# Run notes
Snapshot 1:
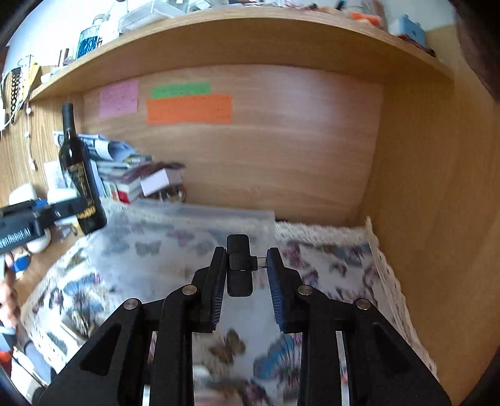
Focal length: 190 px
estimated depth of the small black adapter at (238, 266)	0.112 m
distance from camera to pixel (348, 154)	0.354 m
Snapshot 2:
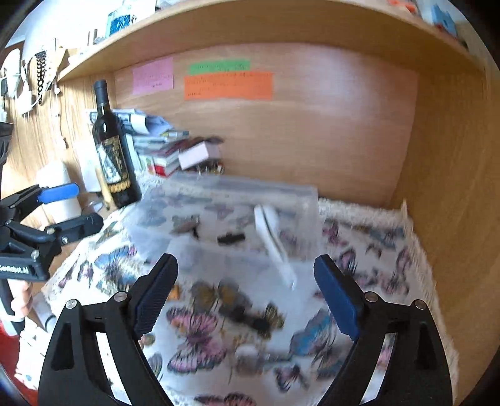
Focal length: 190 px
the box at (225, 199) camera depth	0.392 m
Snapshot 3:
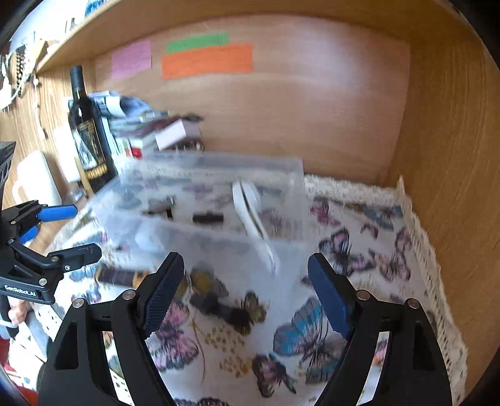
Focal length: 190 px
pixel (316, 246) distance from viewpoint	0.232 m
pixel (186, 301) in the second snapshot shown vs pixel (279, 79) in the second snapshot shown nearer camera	pixel (186, 301) in the second snapshot shown
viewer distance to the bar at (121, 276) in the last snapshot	0.179 m
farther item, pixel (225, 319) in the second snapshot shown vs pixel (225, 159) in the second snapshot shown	pixel (225, 159) in the second snapshot shown
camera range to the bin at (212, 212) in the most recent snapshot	0.286 m
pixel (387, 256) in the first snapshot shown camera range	0.258 m
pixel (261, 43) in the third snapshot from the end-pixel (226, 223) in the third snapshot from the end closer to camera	pixel (261, 43) in the third snapshot from the end
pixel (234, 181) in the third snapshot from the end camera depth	0.428 m
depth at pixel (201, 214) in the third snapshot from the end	0.358 m
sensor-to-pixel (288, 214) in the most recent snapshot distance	0.283 m
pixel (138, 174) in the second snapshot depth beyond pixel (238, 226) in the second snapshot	0.054 m
